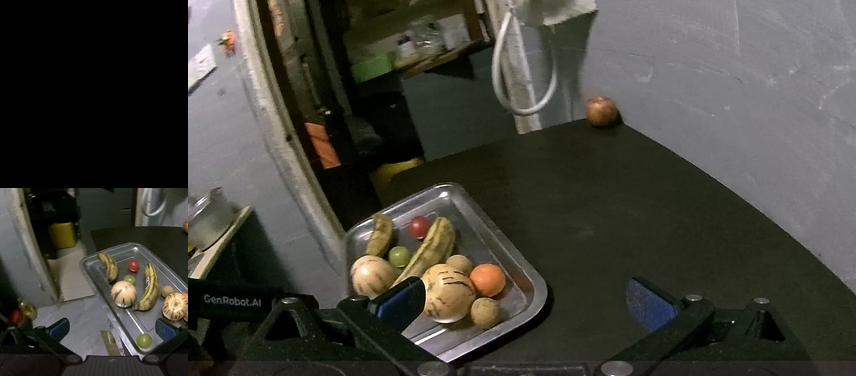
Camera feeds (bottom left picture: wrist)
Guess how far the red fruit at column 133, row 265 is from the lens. roughly 0.337 m
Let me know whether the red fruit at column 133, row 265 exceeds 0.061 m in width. no
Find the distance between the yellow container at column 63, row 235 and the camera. roughly 1.556 m
